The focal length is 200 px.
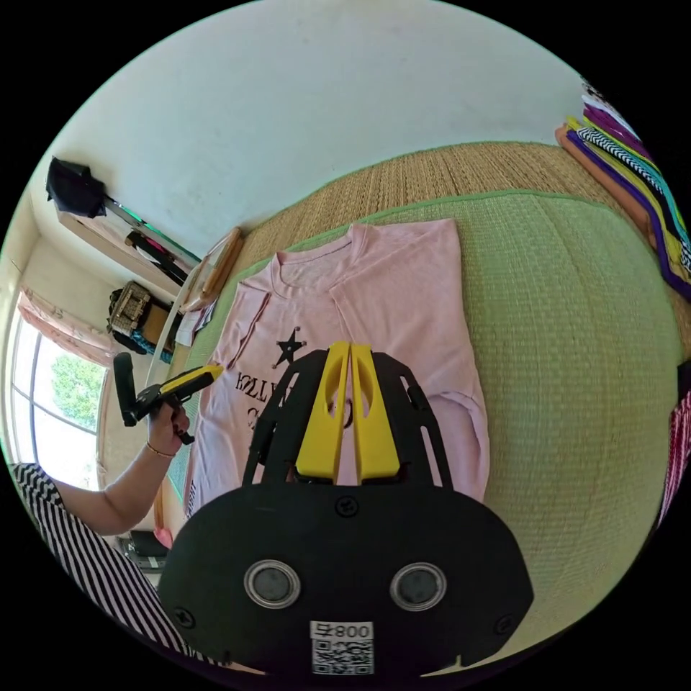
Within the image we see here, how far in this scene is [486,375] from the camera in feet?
0.478

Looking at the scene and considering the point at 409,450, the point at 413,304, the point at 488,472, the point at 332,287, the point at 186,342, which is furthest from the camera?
the point at 186,342

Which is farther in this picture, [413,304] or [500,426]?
[413,304]

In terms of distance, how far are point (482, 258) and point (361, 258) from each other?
0.156 m

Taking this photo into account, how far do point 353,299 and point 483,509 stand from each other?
23.5cm

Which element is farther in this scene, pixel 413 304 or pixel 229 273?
pixel 229 273

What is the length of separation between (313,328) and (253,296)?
0.213 meters

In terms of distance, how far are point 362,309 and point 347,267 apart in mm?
82

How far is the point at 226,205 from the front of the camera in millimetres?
509

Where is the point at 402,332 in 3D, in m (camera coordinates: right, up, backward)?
(0.054, 0.017, -0.198)

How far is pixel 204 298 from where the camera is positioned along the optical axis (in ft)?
1.712

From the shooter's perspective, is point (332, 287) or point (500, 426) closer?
point (500, 426)

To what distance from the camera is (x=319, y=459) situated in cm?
6.1

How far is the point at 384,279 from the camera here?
231 millimetres

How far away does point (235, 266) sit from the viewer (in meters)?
0.560

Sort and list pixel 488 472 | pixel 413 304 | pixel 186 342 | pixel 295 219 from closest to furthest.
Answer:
pixel 488 472 < pixel 413 304 < pixel 295 219 < pixel 186 342

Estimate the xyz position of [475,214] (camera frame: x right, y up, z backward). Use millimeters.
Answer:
(164, 175, -195)

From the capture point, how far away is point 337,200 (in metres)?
0.372

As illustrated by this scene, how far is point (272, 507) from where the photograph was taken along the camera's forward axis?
0.042 metres

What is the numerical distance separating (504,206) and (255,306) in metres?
0.442

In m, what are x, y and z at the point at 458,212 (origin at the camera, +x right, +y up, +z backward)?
(0.146, 0.182, -0.209)

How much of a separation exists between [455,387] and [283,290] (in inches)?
11.93

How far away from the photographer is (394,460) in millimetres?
61
